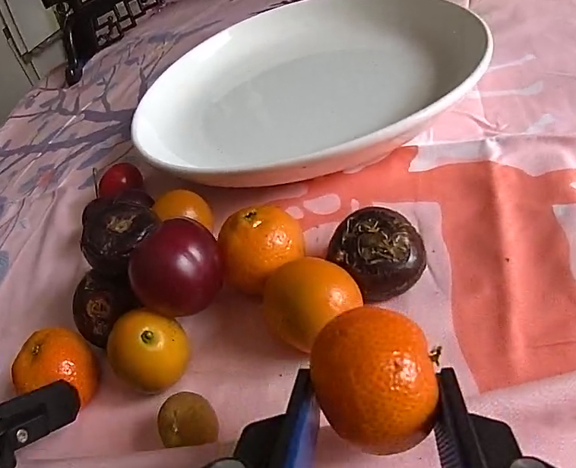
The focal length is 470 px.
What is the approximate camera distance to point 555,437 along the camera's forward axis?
119 millimetres

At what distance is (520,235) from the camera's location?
18.7 cm

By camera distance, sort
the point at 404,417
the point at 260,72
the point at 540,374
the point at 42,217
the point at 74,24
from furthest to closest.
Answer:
the point at 74,24, the point at 260,72, the point at 42,217, the point at 540,374, the point at 404,417

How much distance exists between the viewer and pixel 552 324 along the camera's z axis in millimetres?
155

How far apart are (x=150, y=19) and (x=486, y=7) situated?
527 mm

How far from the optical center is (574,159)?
0.21 metres

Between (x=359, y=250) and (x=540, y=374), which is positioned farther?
(x=359, y=250)

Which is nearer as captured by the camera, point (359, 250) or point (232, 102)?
point (359, 250)

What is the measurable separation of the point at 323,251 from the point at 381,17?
0.24 m

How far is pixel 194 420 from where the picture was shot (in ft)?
0.53

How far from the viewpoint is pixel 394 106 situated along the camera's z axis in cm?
27.8

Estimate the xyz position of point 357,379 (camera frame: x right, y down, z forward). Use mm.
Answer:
(15, 32, 100)

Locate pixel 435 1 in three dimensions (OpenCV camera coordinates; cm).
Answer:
(10.8, -18.7, 32.6)

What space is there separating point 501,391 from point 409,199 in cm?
12.0

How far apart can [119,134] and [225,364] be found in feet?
0.90

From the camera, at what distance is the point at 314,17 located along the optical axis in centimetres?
39.0

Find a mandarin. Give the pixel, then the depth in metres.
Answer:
[375,377], 0.098 metres

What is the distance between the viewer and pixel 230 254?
0.20 meters
